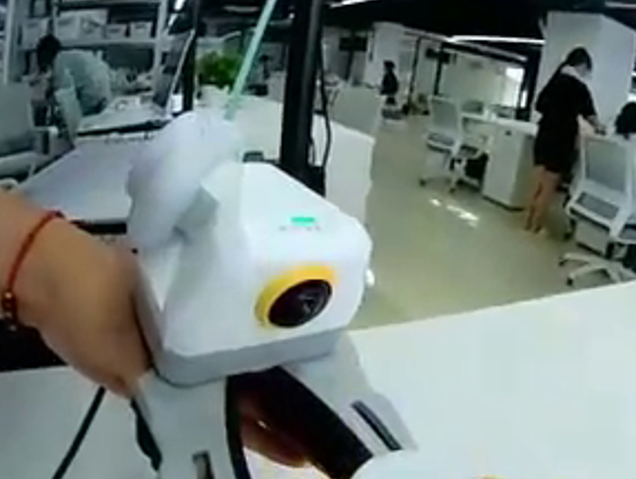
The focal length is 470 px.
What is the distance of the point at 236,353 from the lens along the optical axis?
0.148 m

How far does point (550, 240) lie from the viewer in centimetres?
329.5

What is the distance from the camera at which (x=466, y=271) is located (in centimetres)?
264.3

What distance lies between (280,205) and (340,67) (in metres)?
5.635

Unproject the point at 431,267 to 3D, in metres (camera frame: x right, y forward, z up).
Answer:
(0.657, 2.665, -0.159)

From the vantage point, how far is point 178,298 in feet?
0.448

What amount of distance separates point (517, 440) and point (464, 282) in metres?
2.247

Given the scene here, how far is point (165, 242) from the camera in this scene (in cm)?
14.5

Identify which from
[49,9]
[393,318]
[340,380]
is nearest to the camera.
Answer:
[340,380]

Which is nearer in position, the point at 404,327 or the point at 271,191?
the point at 271,191

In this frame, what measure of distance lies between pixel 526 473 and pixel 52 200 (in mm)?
477

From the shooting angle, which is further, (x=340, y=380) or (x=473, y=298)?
(x=473, y=298)

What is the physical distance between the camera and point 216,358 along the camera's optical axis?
0.145 meters

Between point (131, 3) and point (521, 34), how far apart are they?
4.588 m

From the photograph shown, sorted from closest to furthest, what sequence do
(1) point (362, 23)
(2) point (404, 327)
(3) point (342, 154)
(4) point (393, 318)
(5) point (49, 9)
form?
(2) point (404, 327) → (3) point (342, 154) → (4) point (393, 318) → (5) point (49, 9) → (1) point (362, 23)

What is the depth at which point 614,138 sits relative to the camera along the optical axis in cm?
228.0

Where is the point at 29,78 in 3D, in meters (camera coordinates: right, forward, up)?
(-2.771, 3.610, 1.521)

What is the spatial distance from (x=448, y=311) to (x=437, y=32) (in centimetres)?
430.2

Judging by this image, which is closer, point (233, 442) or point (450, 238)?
point (233, 442)

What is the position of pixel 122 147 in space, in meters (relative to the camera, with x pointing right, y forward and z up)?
(-0.292, 0.642, 0.137)

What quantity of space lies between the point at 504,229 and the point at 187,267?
362.2cm

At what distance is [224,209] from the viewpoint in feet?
0.444

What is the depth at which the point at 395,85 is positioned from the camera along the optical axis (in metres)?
5.260
